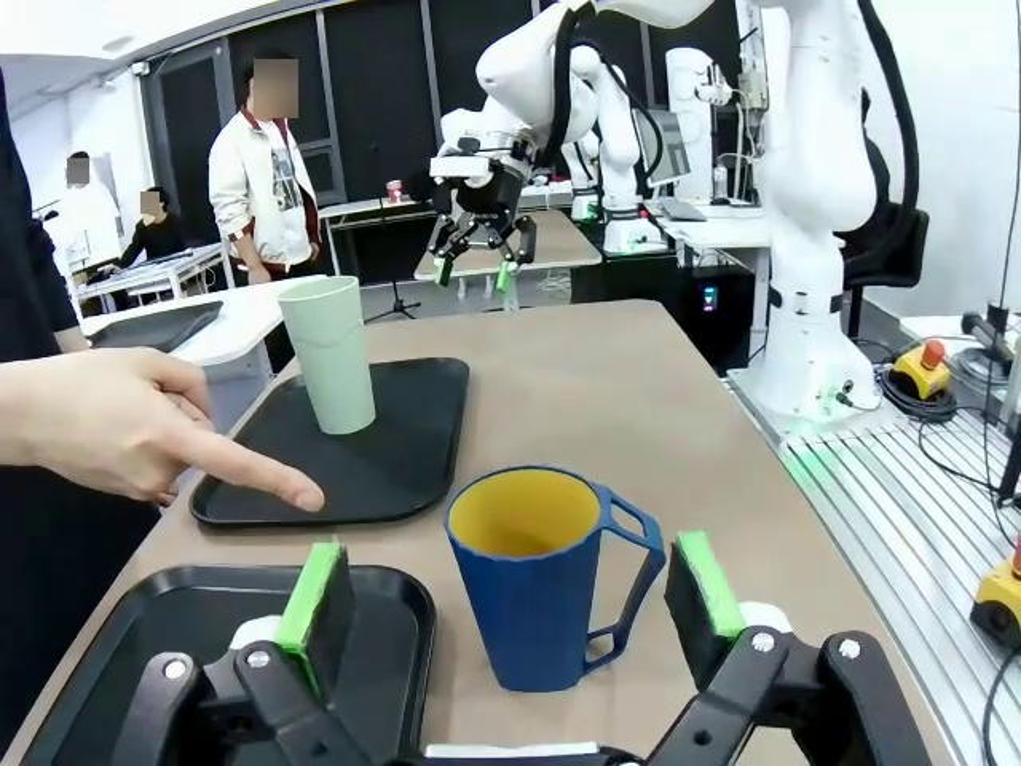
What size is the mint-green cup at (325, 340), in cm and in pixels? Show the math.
True size: about 16.7 cm
Edges: (318, 280), (337, 432)
Size in the image = sqrt((337 - 318)^2 + (432 - 280)^2) = 153 px
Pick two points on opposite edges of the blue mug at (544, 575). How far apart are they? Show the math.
True size: about 10.0 cm
Edges: (469, 601), (660, 537)
Size in the image = sqrt((660 - 469)^2 + (601 - 537)^2) = 201 px
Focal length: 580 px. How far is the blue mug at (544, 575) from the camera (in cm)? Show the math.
Distance from the camera = focal length * true size / size in the image = 580 * 10.0 / 201 = 28.9 cm
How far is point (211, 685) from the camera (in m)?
0.093
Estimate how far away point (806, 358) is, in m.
0.756
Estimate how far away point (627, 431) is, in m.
0.563
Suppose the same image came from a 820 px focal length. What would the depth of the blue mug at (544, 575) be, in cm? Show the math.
Distance from the camera = focal length * true size / size in the image = 820 * 10.0 / 201 = 40.8 cm
